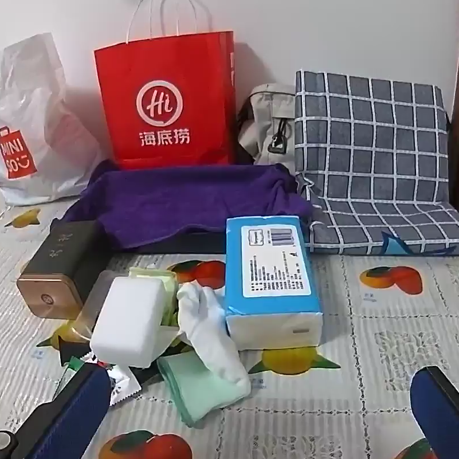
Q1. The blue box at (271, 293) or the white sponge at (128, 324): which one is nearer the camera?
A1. The white sponge

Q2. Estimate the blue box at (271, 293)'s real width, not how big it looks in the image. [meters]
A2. Roughly 0.086 meters

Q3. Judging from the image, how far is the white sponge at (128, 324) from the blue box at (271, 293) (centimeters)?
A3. Roughly 13.4 centimeters

